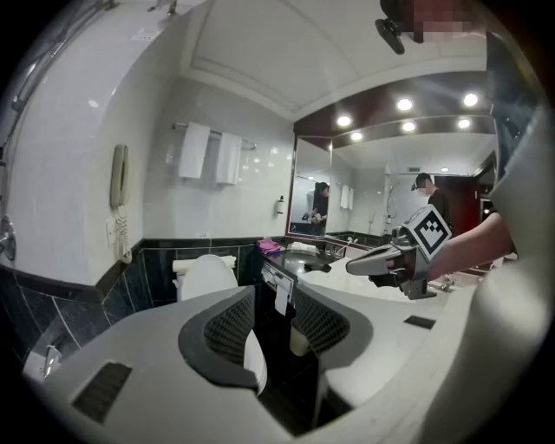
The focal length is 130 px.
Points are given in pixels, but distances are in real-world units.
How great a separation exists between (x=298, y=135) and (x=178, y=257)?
1.523 metres

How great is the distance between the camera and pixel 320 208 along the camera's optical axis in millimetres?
1257

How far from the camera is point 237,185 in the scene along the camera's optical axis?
953 millimetres

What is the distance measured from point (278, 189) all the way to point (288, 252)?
1.871ft

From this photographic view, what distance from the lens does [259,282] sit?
46.69 inches

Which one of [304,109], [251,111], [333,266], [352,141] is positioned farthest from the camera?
[352,141]

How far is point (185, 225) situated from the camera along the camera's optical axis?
0.771 metres

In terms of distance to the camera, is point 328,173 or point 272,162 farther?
point 328,173

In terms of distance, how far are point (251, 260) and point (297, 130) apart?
1.354 meters

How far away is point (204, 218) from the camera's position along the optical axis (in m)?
0.843

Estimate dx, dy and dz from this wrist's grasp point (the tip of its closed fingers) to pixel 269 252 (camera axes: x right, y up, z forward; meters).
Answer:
(-0.058, -0.202, 0.903)

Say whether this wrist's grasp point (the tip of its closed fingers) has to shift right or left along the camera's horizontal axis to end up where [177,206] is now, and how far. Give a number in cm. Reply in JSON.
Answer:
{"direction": "left", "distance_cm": 64.0}

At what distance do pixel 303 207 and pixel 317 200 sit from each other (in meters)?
0.163

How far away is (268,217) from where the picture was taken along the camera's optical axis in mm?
1154

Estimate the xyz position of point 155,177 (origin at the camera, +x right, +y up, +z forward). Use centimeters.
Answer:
(-74.0, 26.6, 62.2)

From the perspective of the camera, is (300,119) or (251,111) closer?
(251,111)

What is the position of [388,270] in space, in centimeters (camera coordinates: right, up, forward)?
(18.9, -8.5, 17.3)

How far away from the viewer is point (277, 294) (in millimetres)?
801

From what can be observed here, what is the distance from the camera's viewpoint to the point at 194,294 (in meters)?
0.635

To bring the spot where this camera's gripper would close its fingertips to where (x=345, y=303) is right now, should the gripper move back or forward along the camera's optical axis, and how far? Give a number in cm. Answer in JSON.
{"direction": "back", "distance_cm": 4.5}

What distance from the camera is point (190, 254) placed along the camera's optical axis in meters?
0.808

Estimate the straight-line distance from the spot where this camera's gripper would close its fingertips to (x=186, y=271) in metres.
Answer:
0.883

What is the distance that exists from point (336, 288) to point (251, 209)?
0.805 m

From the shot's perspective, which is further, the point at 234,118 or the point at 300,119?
the point at 300,119

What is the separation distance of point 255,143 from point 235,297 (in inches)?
45.15

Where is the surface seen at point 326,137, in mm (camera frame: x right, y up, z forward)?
(525, 859, 1177)

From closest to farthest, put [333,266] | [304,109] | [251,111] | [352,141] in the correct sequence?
[333,266] < [251,111] < [304,109] < [352,141]
